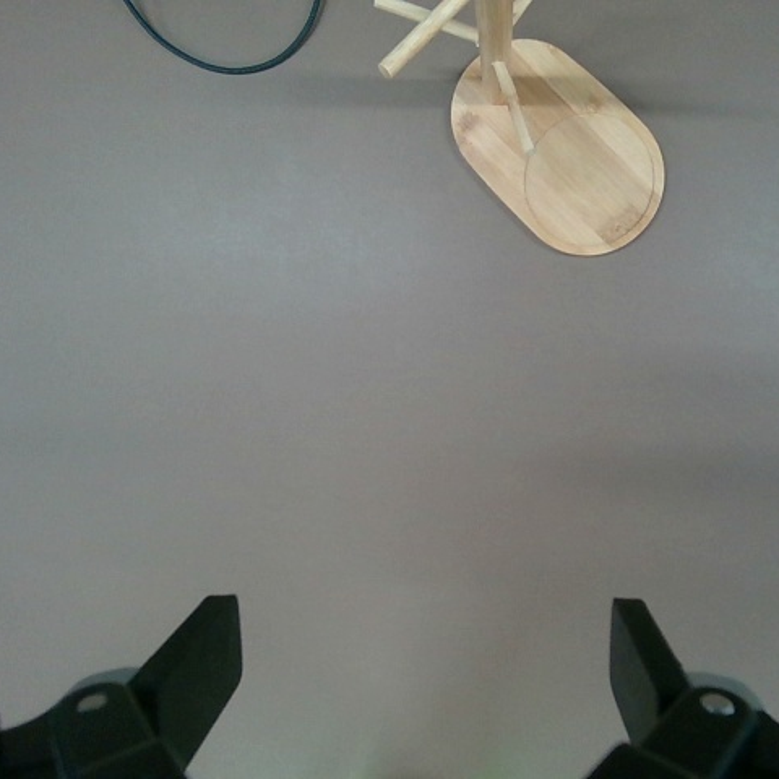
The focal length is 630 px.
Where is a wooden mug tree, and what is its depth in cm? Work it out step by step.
Position in the image: (559, 146)
Endpoints: (464, 157), (569, 59)
Span in pixels = √((569 - 464)² + (157 - 59)²) = 144 px
Actual span ≈ 12.7 cm
Depth = focal length · actual span / span in pixels = 630 · 12.7 / 144 = 55.6 cm
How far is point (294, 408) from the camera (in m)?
0.639
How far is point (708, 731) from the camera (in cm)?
9.8
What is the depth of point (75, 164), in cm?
61.1
